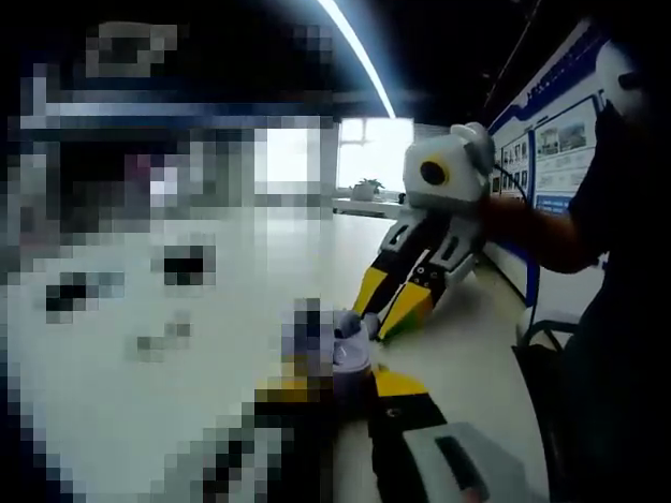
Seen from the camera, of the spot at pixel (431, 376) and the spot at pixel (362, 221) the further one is the spot at pixel (362, 221).
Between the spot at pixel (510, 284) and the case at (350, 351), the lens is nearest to the case at (350, 351).
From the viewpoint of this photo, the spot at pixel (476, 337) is 5.8 in away.
